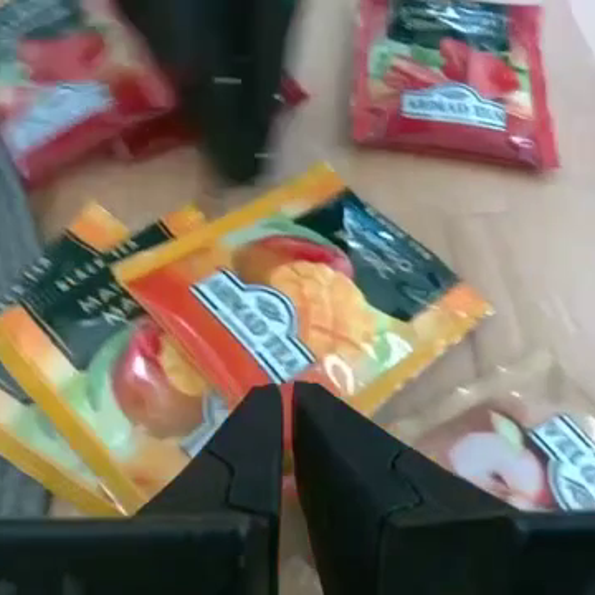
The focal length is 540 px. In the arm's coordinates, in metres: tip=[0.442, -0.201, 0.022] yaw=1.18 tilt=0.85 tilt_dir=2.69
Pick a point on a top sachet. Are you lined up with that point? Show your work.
Top sachet: at (311, 314)
Spot straight below the gripper: (269, 425)
Gap right in the image ≈ 0.011 m
Gap up in the image ≈ 0.026 m
Image right, in the arm's axes = (cos(yaw), sin(yaw)) = (cos(1.18), sin(1.18)) = (0.381, 0.925)
Image up, in the arm's axes = (-sin(yaw), cos(yaw)) = (-0.925, 0.381)
Move = gap right × image right + gap up × image up = 0.011 × (0.381, 0.925) + 0.026 × (-0.925, 0.381) = (-0.020, 0.020) m
Goal = tip + move = (0.442, -0.201) + (-0.020, 0.020) = (0.422, -0.181) m
Distance to move = √((-0.020)² + 0.020²) = 0.028 m
Lined up (within 0.02 m)? 0.028 ≥ 0.02, so no
